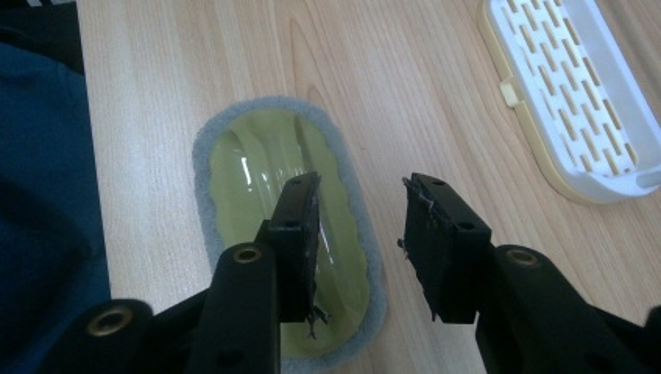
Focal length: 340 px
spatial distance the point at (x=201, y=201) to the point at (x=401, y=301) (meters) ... 0.116
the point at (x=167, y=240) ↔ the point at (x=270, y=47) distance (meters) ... 0.129
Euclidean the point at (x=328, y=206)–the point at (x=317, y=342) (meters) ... 0.059
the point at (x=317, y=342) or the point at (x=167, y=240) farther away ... point at (x=167, y=240)
